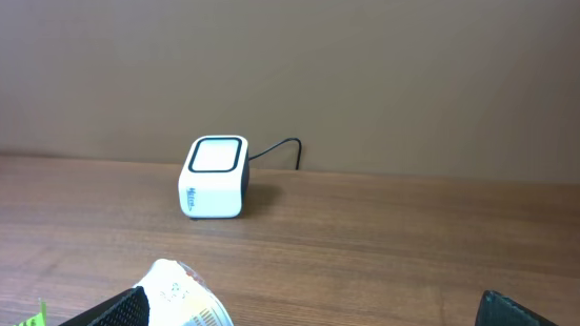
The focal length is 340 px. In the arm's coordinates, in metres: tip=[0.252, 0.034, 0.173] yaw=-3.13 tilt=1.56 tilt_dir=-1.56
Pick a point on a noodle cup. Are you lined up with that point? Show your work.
Noodle cup: pixel (184, 314)
Where the gripper would land, going straight down: below the image
Offset right in the image ≈ -0.087 m
Offset up in the image ≈ 0.096 m
Image right, in the arm's axes = (cos(yaw), sin(yaw)) = (cos(-3.13), sin(-3.13)) = (-1.000, -0.012)
Image up, in the arm's axes = (-sin(yaw), cos(yaw)) = (0.012, -1.000)
Move = offset right · image right + offset up · image up = -0.087 · (-1.000, -0.012) + 0.096 · (0.012, -1.000) = (0.088, -0.095) m
Goal = tip + move = (0.252, 0.034) + (0.088, -0.095) = (0.340, -0.061) m
Length of the move = √(0.088² + (-0.095)²) = 0.129 m
Lined up (within 0.02 m)? 0.129 ≥ 0.02, so no
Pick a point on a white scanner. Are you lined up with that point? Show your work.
White scanner: pixel (216, 177)
Where the gripper would land, going straight down: below the image
Offset right in the image ≈ -0.139 m
Offset up in the image ≈ 0.363 m
Image right, in the arm's axes = (cos(yaw), sin(yaw)) = (cos(-3.13), sin(-3.13)) = (-1.000, -0.012)
Image up, in the arm's axes = (-sin(yaw), cos(yaw)) = (0.012, -1.000)
Move = offset right · image right + offset up · image up = -0.139 · (-1.000, -0.012) + 0.363 · (0.012, -1.000) = (0.143, -0.361) m
Goal = tip + move = (0.252, 0.034) + (0.143, -0.361) = (0.395, -0.327) m
Length of the move = √(0.143² + (-0.361)²) = 0.388 m
Lined up (within 0.02 m)? 0.388 ≥ 0.02, so no
